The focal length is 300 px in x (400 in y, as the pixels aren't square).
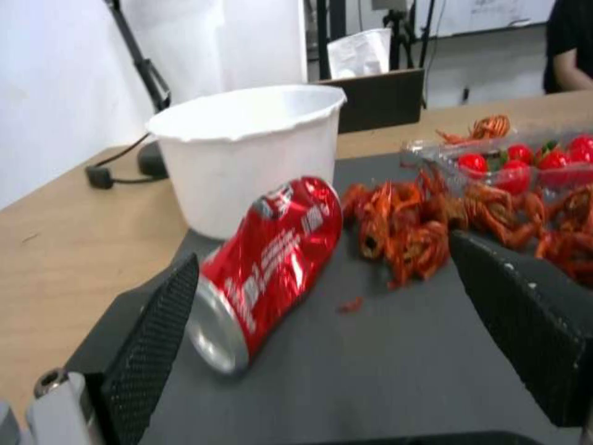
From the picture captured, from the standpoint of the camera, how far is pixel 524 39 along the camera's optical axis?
2.476 metres

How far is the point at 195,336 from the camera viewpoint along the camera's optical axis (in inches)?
7.67

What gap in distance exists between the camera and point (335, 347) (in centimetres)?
21.3

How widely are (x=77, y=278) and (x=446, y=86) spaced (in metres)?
2.959

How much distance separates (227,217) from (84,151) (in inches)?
25.61

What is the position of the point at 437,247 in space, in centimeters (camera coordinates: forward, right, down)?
(24.5, 11.4, 1.4)

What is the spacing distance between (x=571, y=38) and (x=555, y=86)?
0.193 m

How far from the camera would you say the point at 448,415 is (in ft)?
0.558

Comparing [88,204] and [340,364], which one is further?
[88,204]

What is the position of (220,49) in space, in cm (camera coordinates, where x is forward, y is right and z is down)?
(66.5, -17.1, -29.2)

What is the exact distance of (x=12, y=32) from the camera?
0.661 m

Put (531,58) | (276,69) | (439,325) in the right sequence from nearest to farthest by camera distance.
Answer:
(439,325), (276,69), (531,58)

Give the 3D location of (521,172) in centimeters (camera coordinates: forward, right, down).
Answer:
(30.6, 22.9, -4.0)

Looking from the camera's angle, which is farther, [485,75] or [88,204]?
[485,75]

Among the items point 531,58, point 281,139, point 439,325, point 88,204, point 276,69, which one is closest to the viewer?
point 439,325

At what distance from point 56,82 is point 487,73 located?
301.0 cm

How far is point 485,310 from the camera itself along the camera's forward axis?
0.319 feet

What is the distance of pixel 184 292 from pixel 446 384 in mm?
163

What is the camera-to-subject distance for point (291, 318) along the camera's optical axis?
0.238 metres

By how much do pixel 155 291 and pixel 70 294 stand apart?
0.287m

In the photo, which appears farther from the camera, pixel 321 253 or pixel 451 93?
pixel 451 93

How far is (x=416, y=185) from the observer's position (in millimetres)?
334

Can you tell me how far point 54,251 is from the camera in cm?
37.6
